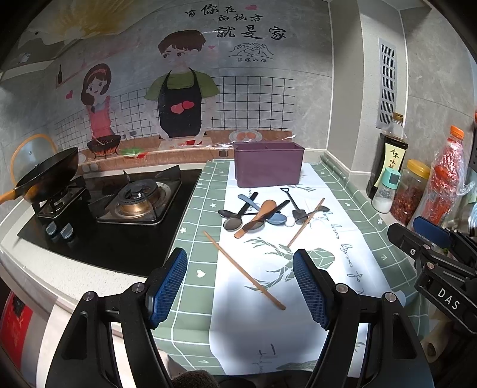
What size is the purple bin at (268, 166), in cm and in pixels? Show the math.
Actual span ≈ 18.5 cm
Edges: (234, 165), (302, 161)
Span in pixels = √((302 − 234)² + (165 − 161)²) = 68 px
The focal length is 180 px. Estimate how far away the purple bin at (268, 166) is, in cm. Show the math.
Distance = focal length × actual span / span in pixels = 180 × 18.5 / 68 = 49.0 cm
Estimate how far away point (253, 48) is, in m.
0.444
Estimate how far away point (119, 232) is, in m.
0.342
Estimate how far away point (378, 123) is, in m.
0.383
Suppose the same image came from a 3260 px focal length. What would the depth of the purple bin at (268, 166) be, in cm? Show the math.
Distance = focal length × actual span / span in pixels = 3260 × 18.5 / 68 = 886.9 cm
